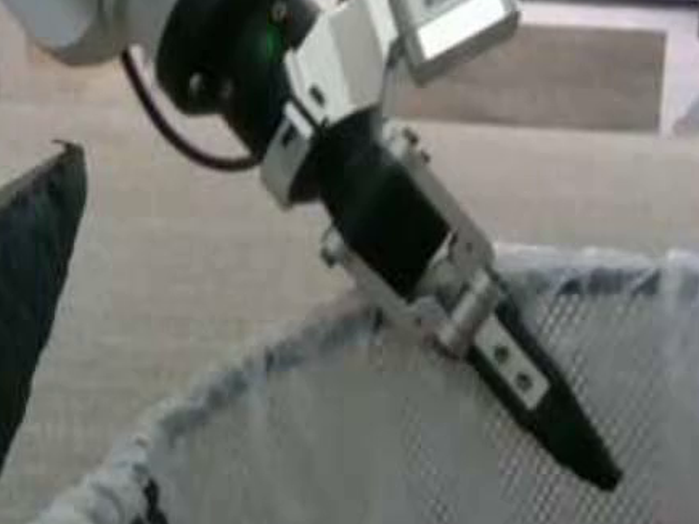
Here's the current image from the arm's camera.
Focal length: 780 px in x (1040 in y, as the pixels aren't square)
(1) What is the Euclidean distance between the surface at <412, 238> and the surface at <360, 219>? (in centimeters) Number only.
Solution: 1.8
(2) Find the distance between the surface at <360, 219> and the camera. (in centimeters) Number only.
Solution: 25.6
(3) Tell me the distance from the viewpoint to the surface at <428, 214>. (in centimeters) Number only.
Solution: 26.0
(4) Where along the depth axis is the surface at <413, 245>, counting from the camera? (in centimeters) Number only.
Solution: 25.9
(5) How far apart, point to point, are the surface at <413, 245> and the surface at <428, 214>? (in centimeters) Number only.
Solution: 0.9
(6) Is the surface at <412, 238> nearer than 20 centimeters to the camera or not?
Solution: No.
